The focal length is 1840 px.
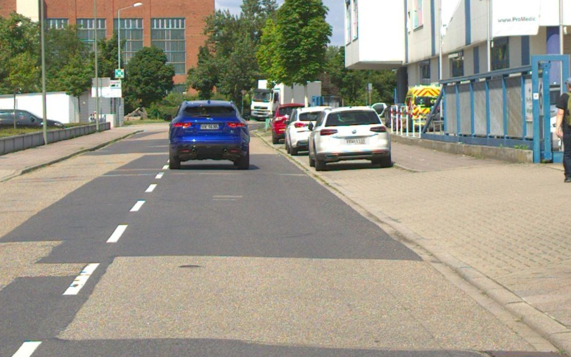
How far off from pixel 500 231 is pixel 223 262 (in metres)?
4.87

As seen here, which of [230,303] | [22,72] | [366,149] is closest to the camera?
[230,303]

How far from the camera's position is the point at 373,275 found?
17.9 metres

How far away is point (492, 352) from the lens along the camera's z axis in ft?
41.2

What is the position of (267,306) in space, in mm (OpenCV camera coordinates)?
(-143, 1023, 14851)

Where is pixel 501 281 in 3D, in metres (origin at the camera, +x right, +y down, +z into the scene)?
(2.00, 0.94, 17.12)

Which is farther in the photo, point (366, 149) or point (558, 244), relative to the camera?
point (366, 149)

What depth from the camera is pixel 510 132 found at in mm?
43883

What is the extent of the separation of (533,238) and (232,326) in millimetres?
8174

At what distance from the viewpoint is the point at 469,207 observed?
1070 inches

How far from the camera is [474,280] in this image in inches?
691

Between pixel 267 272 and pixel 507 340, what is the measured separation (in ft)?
16.3

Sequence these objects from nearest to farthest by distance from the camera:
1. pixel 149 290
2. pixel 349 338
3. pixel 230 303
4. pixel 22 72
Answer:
1. pixel 349 338
2. pixel 230 303
3. pixel 149 290
4. pixel 22 72

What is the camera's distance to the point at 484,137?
47.7 m

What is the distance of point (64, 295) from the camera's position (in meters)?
15.7

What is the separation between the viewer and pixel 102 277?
685 inches

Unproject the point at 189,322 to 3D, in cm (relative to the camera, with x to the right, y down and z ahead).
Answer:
(-71, 106, 1362)

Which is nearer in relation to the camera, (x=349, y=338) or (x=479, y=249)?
(x=349, y=338)

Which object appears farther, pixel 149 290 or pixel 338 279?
pixel 338 279

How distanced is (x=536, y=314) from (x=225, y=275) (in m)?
3.81

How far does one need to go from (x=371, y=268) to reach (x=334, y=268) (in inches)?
15.0

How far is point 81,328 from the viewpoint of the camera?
518 inches

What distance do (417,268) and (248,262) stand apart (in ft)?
5.70
